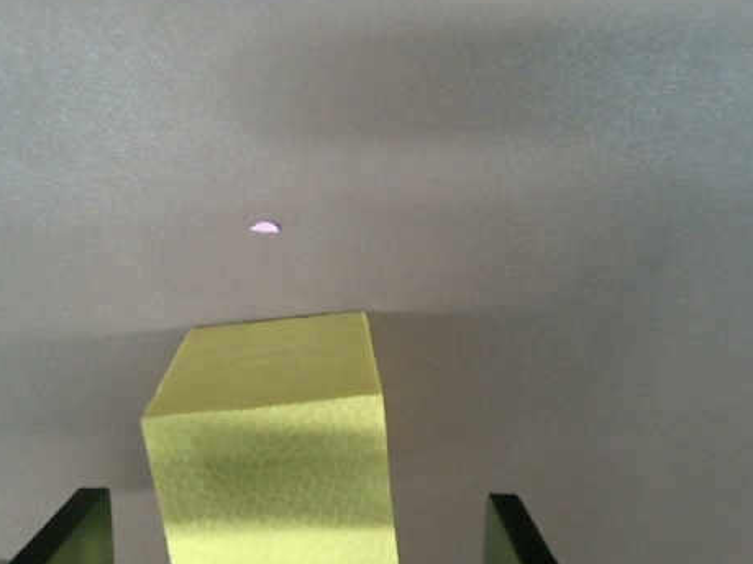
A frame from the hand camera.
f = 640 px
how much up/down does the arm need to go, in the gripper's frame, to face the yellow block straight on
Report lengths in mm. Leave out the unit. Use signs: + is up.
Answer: +28
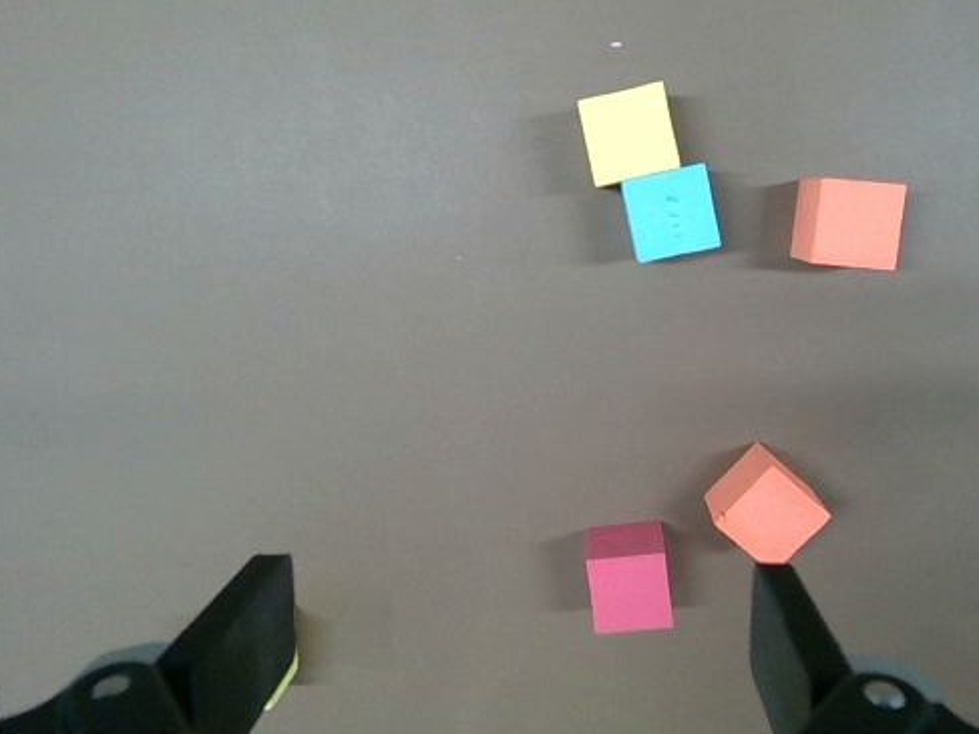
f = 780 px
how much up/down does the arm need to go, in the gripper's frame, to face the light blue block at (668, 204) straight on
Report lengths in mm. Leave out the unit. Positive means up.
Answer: +101
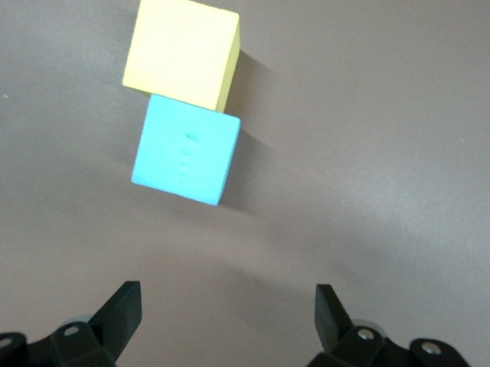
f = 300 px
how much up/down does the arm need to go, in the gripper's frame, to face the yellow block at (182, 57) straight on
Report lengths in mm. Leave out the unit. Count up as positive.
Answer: +140
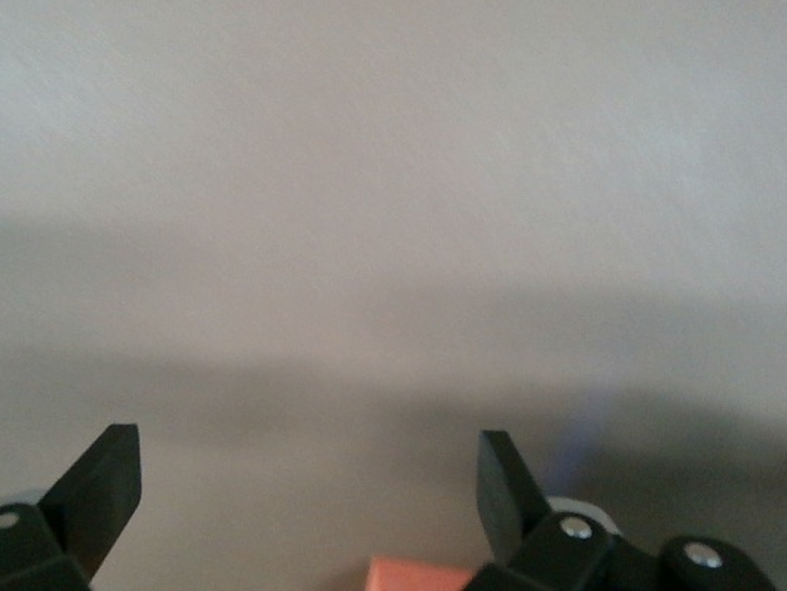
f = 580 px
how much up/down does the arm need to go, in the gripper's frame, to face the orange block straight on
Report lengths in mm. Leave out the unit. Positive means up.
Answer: -96
